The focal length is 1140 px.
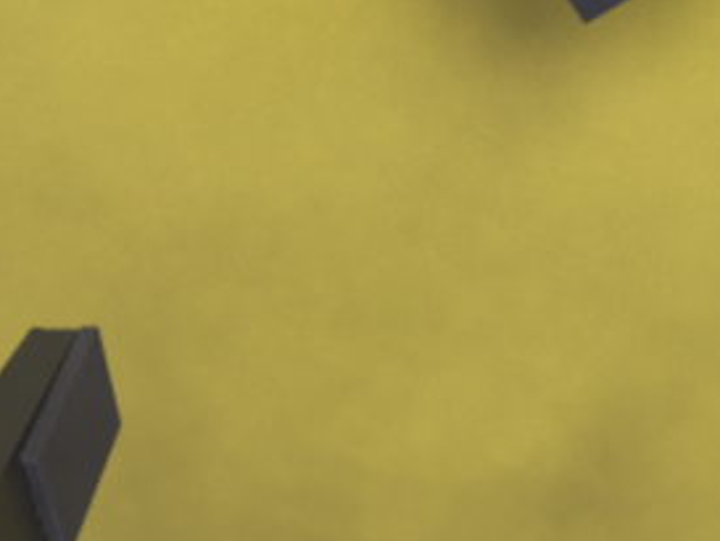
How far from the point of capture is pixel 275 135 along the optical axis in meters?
0.17

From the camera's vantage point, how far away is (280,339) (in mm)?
200

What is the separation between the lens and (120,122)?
0.17 m

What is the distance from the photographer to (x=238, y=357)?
20.4 cm

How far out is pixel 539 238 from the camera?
0.18 metres

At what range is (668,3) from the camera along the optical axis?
152 mm
